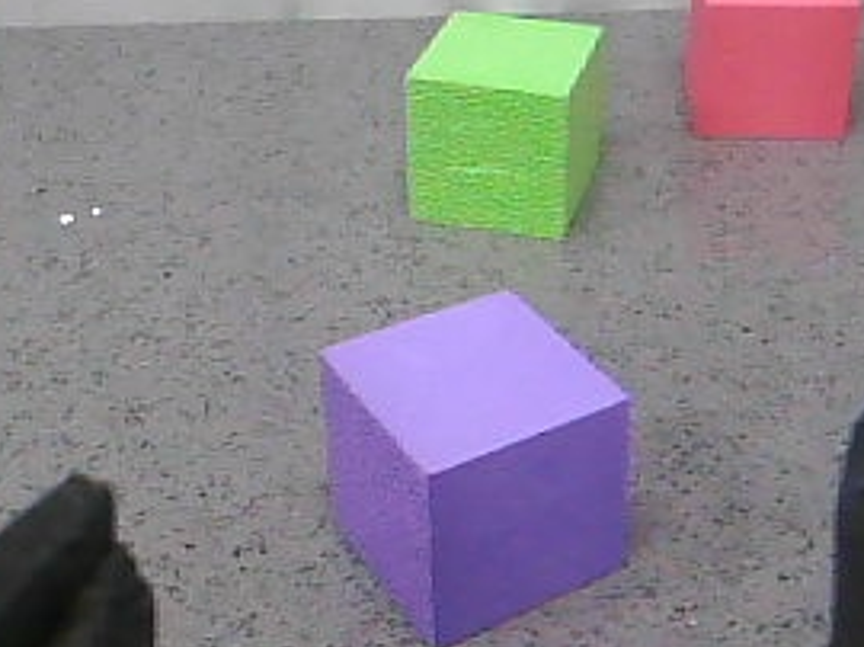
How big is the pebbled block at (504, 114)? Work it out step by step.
Actual size ≈ 8.1 cm
Endpoints: (494, 228), (514, 18)
Size in the image = sqrt((514 - 494)^2 + (228 - 18)^2) = 211 px
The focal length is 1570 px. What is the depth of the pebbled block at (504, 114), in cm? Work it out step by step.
Distance from the camera = focal length * actual size / size in the image = 1570 * 8.1 / 211 = 60.3 cm
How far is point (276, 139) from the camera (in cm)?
64.5
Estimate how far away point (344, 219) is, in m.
0.591
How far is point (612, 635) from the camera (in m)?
0.409
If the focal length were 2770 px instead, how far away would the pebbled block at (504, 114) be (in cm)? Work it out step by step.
Distance from the camera = focal length * actual size / size in the image = 2770 * 8.1 / 211 = 106.3 cm
